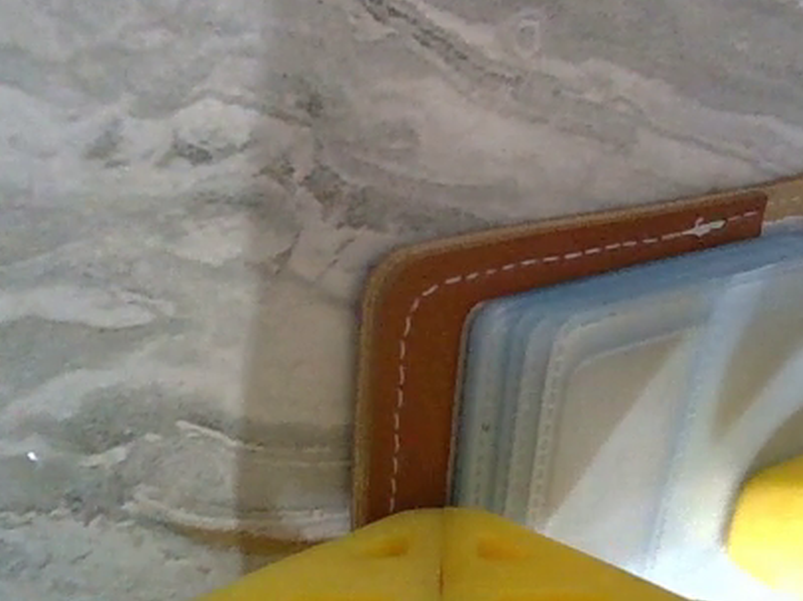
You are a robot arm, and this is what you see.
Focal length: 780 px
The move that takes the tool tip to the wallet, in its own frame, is 1.5 cm to the right, 2.3 cm up and 0.3 cm forward.
